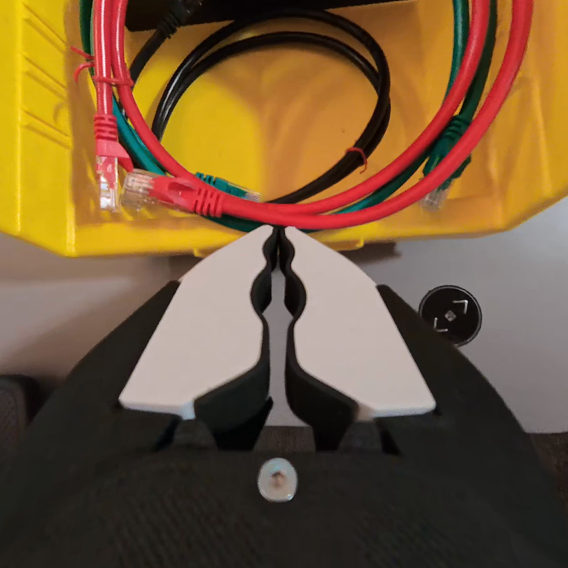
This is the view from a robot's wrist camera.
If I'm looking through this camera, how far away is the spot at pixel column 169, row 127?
7.8 inches.

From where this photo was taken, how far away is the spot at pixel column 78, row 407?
2.6 inches.

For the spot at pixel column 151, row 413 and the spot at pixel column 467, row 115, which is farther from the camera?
The spot at pixel column 467, row 115.

